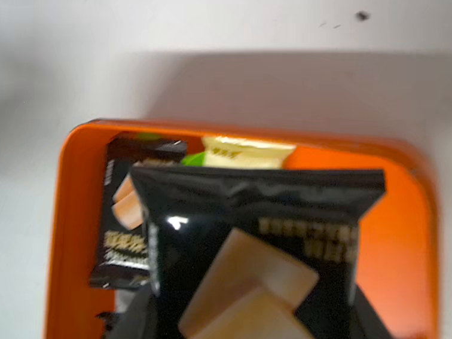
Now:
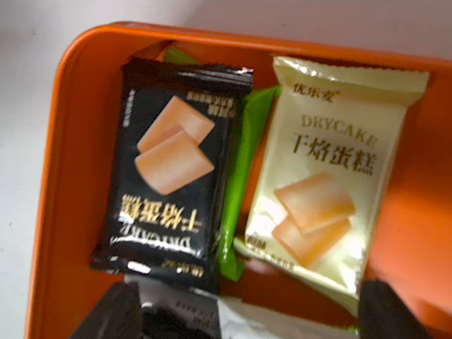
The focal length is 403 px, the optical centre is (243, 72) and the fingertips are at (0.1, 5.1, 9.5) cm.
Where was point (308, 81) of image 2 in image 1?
[221, 145]
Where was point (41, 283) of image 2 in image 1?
[53, 305]
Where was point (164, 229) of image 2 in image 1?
[132, 253]
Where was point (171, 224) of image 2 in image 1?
[136, 249]
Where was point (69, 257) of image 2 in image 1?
[74, 282]
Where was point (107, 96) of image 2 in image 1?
[96, 165]
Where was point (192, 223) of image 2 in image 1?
[148, 248]
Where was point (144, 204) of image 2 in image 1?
[120, 236]
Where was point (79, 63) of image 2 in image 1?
[74, 146]
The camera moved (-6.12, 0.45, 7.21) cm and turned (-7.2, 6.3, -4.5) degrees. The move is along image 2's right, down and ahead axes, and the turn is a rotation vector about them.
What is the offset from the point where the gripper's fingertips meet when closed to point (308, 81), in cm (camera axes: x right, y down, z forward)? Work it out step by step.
Same point in image 1: (221, 145)
Lens distortion: small
Corrected for the turn = (221, 145) rotated by (7.2, -6.3, 4.5) degrees = (173, 91)
Shift in x = 173 - 308 = -135 px
Pixels from centre = 173 - 243 = -70 px
Depth = (focal length * move right - pixels from centre * move ahead) / shift = (403 * (-6.12) - (-70) * 7.21) / (-135) = (-2466.36 - (-504.7)) / (-135) = -1961.66 / (-135) = 14.5 cm
Right of the camera = (x - centre x) * depth / focal length = (308 - 243) * 14.5 / 403 = 2.3 cm
Down from the camera = (y - centre y) * depth / focal length = (81 - 72) * 14.5 / 403 = 0.3 cm
From the fingertips = (right, down, depth) - fingertips = (2.3, 0.3, 14.5) - (0.1, 5.1, 9.5) = (2.2, -4.8, 5.0) cm
Between the fingers? no
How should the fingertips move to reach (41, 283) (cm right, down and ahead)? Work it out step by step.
Same point in image 1: (53, 305)
Lens distortion: small, but non-square pixels can throw off triangulation
Depth ~ 13.4 cm
Right of the camera ~ -6.7 cm
Down from the camera ~ 6.6 cm
From the fingertips = (right, down, depth) - fingertips = (-6.7, 6.6, 13.4) - (0.1, 5.1, 9.5) = (-6.8, 1.5, 3.9) cm
Between the fingers? no
